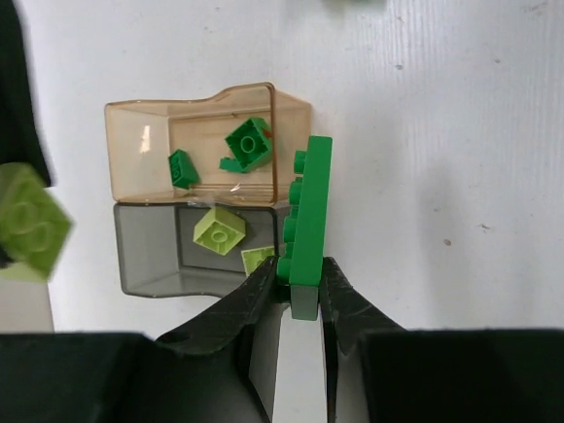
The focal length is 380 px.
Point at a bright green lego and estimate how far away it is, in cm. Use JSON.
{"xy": [221, 229], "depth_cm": 31.7}
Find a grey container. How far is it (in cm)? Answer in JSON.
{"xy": [162, 264], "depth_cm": 36.5}
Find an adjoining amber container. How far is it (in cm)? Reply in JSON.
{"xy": [146, 129], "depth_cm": 33.9}
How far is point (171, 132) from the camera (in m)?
0.362
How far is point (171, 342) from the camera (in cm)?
6.9
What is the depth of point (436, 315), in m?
0.282
